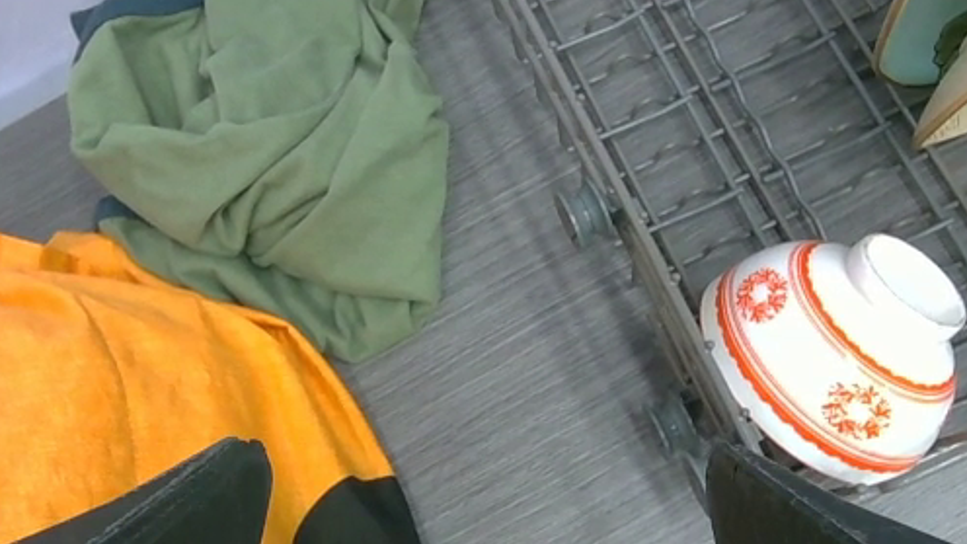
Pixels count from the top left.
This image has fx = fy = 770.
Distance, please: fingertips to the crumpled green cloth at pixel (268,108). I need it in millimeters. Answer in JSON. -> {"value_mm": 281}
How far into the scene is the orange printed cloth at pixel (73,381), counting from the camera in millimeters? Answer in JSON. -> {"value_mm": 281}
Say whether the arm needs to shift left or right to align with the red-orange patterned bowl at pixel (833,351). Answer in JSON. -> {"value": "right"}
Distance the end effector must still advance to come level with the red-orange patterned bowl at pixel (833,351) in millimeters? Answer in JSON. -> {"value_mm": 101}
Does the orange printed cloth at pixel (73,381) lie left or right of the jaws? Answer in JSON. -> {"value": "left"}
